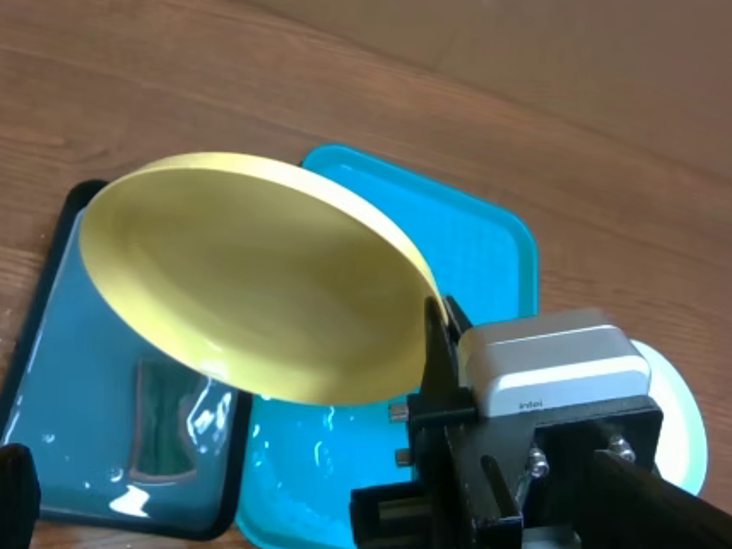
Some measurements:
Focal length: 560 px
Query: From the camera's point of view, is the spot at (139, 389) more than 30 cm away? Answer in JSON.
Result: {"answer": true}
Query: From the camera's point of view, is the spot at (211, 365) more than 20 cm away? Answer in JSON.
Result: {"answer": true}
Query: From the camera's point of view, is the spot at (705, 245) more than 50 cm away? Answer in JSON.
Result: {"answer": true}
